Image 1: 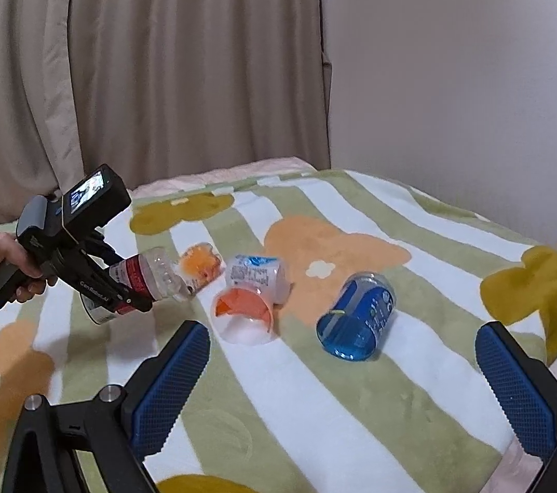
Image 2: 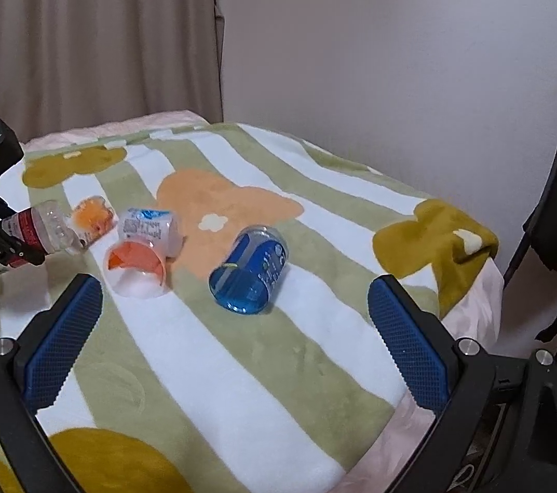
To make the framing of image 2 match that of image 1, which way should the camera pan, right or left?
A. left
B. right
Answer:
A
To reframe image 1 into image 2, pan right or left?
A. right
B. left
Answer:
A
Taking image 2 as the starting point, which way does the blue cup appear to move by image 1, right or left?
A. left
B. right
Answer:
B
